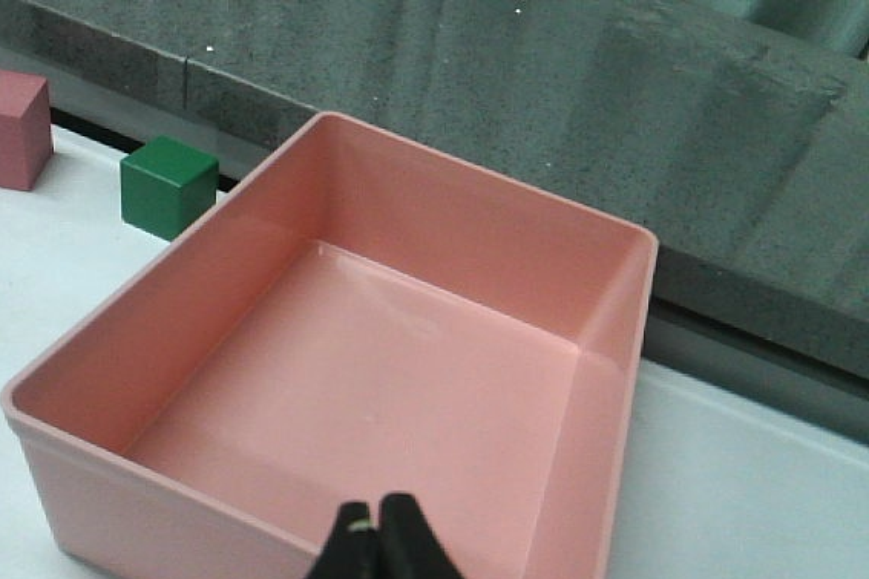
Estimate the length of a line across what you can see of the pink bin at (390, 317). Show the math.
True size ≈ 25.5 cm
Edge pixels: (63, 338), (626, 427)
Size in the image = √((626 − 63)² + (427 − 338)²) = 570 px
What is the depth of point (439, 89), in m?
0.60
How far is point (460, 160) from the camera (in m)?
0.50
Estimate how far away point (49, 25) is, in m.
0.55
